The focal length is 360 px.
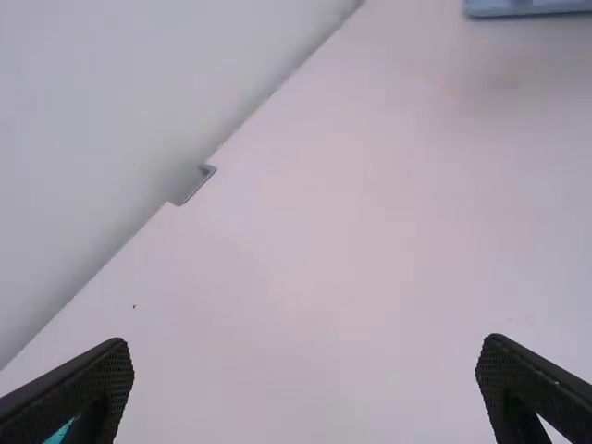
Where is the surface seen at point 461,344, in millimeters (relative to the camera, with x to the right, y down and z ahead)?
(98, 74, 224)

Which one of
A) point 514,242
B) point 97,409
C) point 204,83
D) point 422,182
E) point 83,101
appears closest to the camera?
point 97,409

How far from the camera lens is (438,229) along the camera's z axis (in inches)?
10.96

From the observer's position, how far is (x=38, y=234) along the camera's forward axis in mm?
370

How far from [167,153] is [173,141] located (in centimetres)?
1.5

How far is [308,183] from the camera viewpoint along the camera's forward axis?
364mm

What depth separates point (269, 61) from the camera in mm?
511

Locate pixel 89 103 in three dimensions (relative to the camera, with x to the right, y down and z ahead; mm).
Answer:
(-221, -126, 368)

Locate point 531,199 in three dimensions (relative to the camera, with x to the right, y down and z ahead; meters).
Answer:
(0.169, -0.019, 0.266)

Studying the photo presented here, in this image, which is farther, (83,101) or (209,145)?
(209,145)

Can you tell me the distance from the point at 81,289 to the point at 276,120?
0.299 m

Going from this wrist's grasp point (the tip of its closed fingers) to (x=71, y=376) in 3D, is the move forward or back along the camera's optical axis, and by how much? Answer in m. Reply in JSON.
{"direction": "back", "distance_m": 0.023}

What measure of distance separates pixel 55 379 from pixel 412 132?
346mm

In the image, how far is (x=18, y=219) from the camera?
0.354 meters

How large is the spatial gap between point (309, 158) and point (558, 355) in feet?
0.895

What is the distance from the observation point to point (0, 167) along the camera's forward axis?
1.090ft

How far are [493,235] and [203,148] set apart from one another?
1.193 feet

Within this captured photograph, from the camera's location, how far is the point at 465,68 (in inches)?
15.18

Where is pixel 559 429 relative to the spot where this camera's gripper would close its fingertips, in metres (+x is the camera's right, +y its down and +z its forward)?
(0.047, 0.003, -0.028)

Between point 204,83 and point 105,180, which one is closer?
point 105,180

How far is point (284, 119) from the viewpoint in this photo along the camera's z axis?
452mm

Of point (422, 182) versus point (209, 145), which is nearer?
point (422, 182)

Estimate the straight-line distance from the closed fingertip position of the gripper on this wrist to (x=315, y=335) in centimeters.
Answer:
17.3

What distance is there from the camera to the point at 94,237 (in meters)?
0.411

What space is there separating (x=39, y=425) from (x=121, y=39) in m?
0.408

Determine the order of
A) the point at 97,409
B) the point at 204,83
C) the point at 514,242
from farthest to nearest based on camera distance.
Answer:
1. the point at 204,83
2. the point at 514,242
3. the point at 97,409

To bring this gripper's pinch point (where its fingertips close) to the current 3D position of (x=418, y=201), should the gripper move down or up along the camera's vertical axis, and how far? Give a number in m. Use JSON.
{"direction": "up", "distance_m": 0.055}
